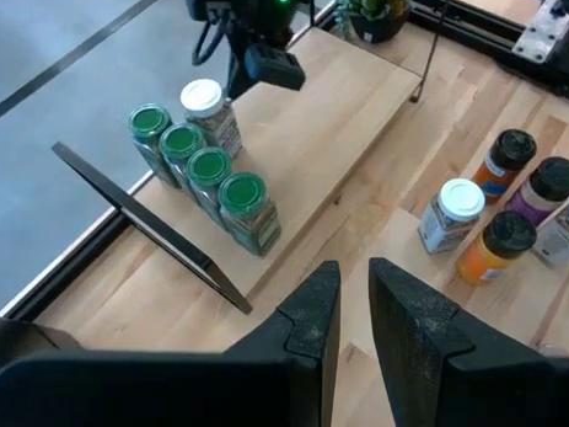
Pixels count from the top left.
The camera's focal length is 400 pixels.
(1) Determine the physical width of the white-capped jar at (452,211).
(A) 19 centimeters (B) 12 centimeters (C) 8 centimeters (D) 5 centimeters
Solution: D
